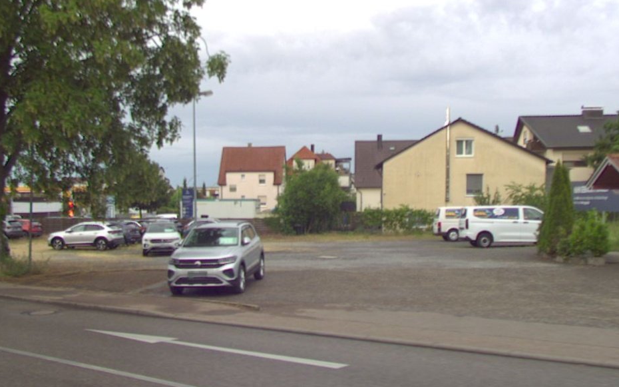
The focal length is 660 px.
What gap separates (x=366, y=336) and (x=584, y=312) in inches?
190

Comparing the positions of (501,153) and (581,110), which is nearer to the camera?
(501,153)

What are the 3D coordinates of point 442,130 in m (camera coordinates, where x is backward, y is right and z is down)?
(-50.20, 9.77, -4.48)

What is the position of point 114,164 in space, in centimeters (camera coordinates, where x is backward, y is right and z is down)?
(-1916, -571, -81)

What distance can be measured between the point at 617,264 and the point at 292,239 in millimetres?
28876

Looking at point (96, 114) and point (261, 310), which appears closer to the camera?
point (261, 310)

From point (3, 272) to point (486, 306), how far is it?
14.0m

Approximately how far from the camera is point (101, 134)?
18.6 meters

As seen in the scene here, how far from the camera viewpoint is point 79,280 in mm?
18880

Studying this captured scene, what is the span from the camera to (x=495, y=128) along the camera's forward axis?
5866cm

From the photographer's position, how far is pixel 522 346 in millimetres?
8115

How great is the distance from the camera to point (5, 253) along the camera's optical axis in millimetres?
20255

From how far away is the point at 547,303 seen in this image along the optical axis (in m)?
13.1

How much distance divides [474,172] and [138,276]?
3587cm

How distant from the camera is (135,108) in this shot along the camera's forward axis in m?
21.7

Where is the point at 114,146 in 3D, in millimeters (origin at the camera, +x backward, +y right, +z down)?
(-19180, -5727, -1319)

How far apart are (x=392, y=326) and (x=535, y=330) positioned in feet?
6.63

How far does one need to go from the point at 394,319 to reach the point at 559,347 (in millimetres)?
3406

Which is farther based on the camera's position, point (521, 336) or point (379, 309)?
point (379, 309)

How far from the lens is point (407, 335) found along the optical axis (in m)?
9.07

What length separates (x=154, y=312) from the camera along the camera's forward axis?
1181cm

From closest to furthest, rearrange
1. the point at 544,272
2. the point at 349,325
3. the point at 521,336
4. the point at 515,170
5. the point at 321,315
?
the point at 521,336 → the point at 349,325 → the point at 321,315 → the point at 544,272 → the point at 515,170

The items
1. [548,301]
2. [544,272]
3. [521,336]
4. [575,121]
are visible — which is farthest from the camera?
[575,121]
